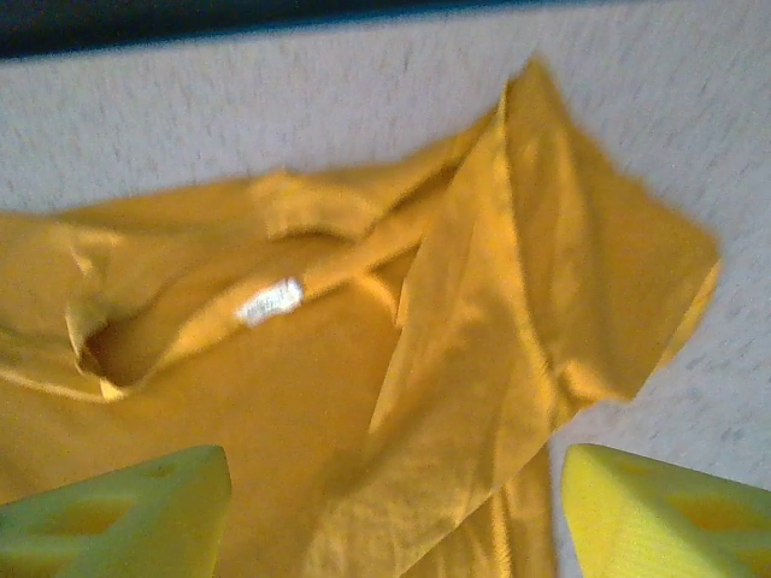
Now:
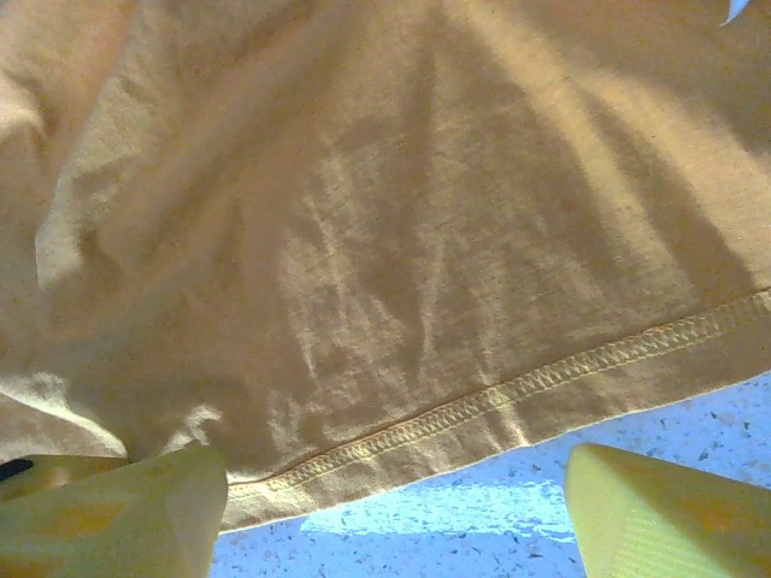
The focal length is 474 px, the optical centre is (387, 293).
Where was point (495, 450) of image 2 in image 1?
out of view
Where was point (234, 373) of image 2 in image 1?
out of view
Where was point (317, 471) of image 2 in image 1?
out of view
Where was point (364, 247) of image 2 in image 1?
out of view
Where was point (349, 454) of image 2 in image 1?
out of view
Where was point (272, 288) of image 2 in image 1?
out of view
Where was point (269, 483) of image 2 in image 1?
out of view
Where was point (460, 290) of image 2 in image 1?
out of view
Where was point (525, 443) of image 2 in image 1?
out of view
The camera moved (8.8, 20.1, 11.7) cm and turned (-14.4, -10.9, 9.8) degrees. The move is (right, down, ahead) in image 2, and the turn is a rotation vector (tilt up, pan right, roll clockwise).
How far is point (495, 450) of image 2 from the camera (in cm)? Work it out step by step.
Same point in image 1: out of view, so can't triangulate
Depth ≈ 15.3 cm
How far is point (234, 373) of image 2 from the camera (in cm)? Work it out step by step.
Same point in image 1: out of view, so can't triangulate
Depth ≈ 18.2 cm
